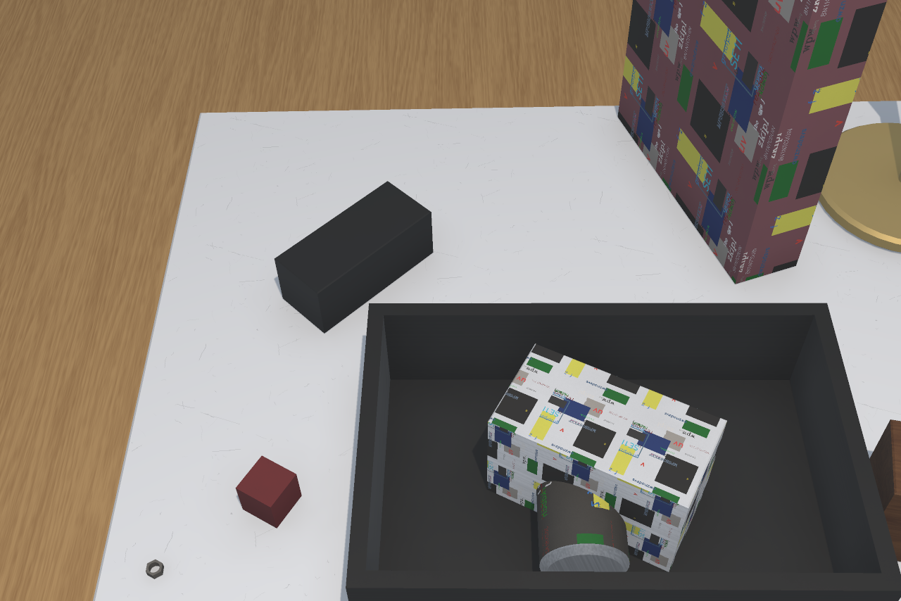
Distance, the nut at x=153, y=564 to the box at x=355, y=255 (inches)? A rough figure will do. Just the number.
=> 10
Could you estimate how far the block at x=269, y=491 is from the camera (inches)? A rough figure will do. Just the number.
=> 27
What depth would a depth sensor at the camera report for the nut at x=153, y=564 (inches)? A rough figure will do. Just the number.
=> 26
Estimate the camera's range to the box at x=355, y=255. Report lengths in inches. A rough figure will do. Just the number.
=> 31
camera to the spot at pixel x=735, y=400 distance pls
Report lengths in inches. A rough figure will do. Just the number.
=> 29
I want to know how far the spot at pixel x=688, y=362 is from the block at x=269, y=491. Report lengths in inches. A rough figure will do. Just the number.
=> 12
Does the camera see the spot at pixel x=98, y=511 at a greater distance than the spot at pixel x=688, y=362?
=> yes
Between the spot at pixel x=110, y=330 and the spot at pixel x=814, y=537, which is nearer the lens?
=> spot at pixel x=814, y=537
